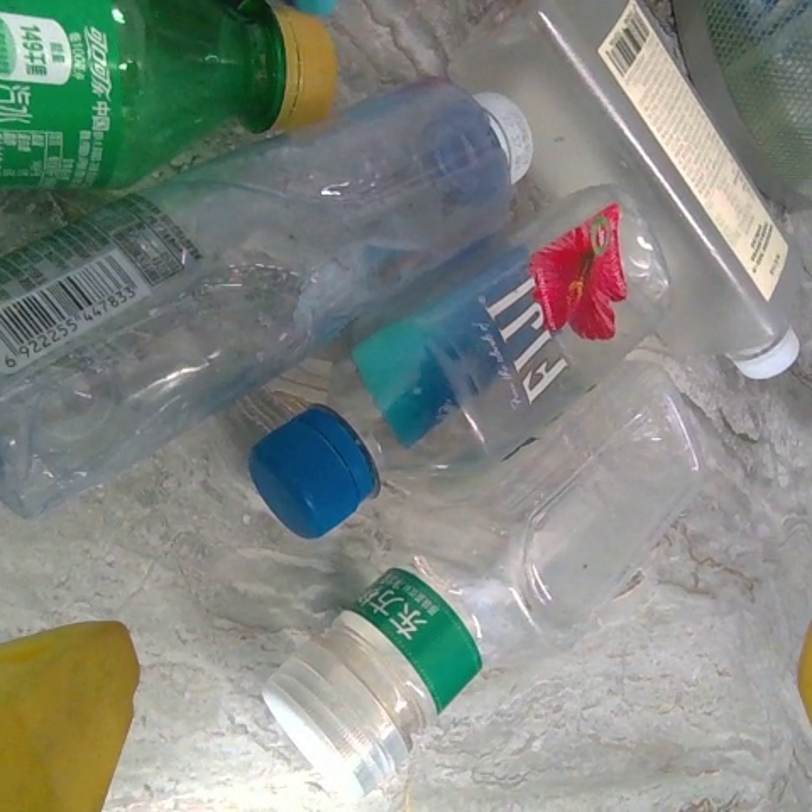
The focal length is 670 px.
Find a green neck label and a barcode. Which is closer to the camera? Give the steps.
Green neck label: pixel (400, 604), depth ≈ 18.1 cm
Barcode: pixel (16, 334), depth ≈ 12.0 cm
Compare the depths: 12.0 < 18.1
Closer: barcode
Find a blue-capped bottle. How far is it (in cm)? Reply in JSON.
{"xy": [464, 379], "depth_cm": 18.1}
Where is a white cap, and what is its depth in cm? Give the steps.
Location: (508, 119)
Edges: (494, 93), (527, 169)
Apparent span = √((527 - 494)² + (169 - 93)²) = 83 px
True span ≈ 2.6 cm
Depth = focal length × true span / apparent span = 670 × 2.6 / 83 = 21.0 cm
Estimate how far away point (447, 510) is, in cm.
23.9
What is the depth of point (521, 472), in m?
0.196
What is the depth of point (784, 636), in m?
0.372
